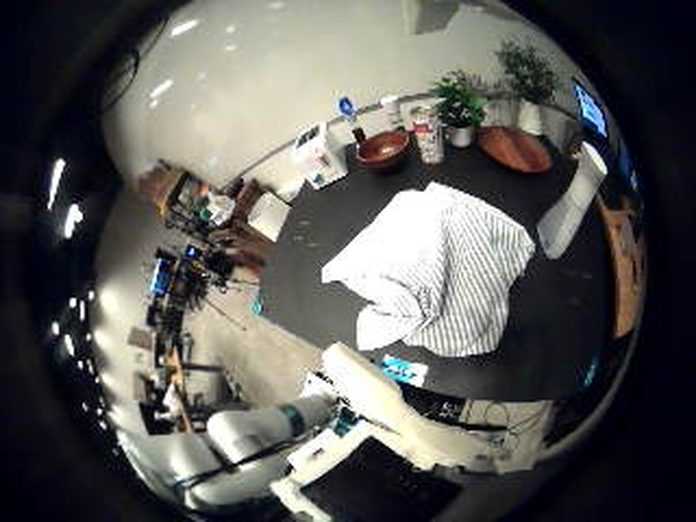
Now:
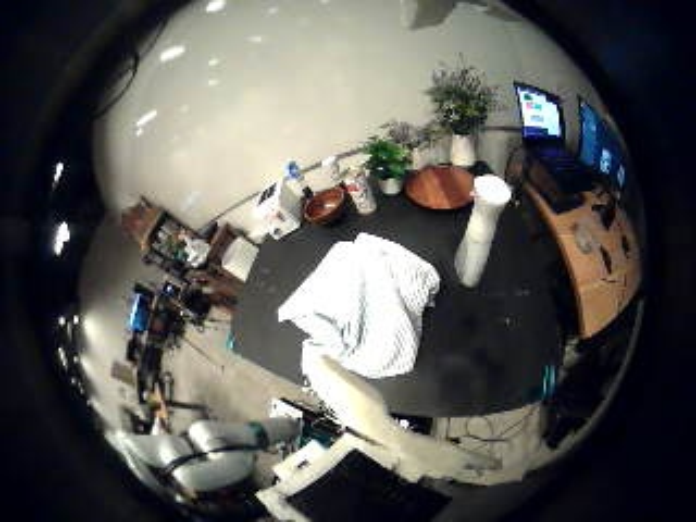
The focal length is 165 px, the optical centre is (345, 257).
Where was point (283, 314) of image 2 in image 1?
[330, 273]
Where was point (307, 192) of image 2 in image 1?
[358, 135]
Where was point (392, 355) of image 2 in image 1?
[478, 330]
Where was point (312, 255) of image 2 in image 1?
[366, 206]
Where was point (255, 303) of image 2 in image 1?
[291, 260]
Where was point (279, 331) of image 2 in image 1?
[324, 294]
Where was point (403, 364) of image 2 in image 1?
[489, 341]
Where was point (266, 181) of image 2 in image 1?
[301, 130]
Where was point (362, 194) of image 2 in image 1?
[433, 138]
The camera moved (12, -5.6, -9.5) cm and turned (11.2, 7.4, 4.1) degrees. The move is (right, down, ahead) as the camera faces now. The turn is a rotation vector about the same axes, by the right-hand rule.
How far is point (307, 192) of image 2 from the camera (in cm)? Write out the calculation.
Match in image 1: (358, 135)
Lens distortion: too large to triangulate
Depth by eye ≈ 69.9 cm
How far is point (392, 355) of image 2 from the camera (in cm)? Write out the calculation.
Match in image 1: (478, 330)
Lens distortion: too large to triangulate
Depth by eye ≈ 31.9 cm
